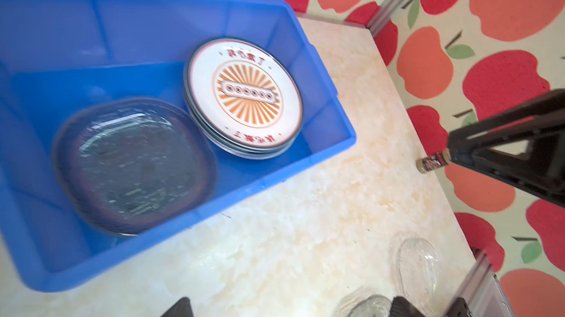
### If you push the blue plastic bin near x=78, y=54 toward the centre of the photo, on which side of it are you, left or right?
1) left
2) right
1

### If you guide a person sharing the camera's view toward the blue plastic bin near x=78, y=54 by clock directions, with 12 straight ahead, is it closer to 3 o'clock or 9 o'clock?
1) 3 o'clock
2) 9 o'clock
2

